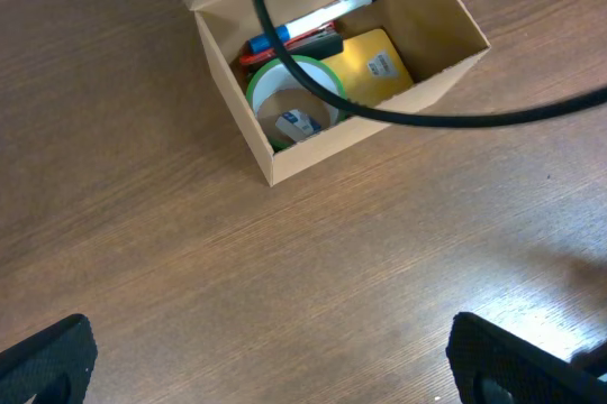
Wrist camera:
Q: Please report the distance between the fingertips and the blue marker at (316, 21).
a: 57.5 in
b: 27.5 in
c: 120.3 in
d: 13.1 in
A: d
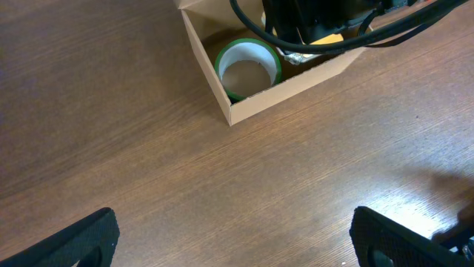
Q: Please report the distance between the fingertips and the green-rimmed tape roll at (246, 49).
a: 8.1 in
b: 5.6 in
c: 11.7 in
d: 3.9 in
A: c
